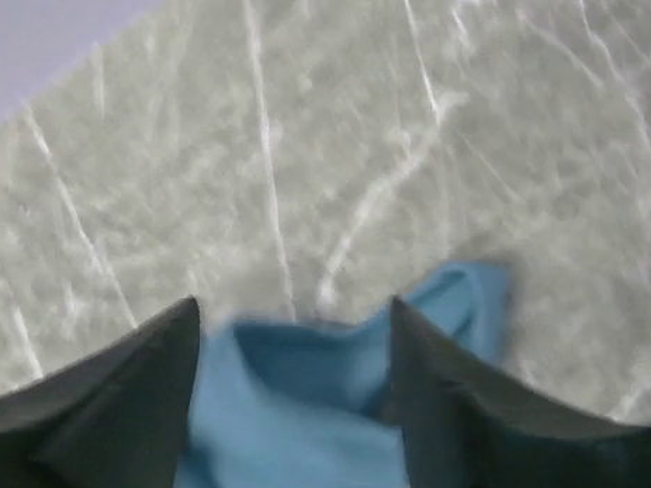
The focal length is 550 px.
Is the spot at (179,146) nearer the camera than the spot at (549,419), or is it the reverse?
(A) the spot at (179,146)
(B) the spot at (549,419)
(B)

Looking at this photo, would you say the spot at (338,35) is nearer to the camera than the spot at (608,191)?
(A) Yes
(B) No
(B)

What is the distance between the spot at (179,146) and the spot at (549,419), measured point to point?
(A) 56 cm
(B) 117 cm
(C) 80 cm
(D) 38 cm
(D)

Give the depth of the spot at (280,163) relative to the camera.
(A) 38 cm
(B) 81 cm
(A)

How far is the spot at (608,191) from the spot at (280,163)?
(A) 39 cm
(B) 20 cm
(B)

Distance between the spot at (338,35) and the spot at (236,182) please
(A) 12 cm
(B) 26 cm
(A)

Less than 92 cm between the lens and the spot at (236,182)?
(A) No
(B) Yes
(B)

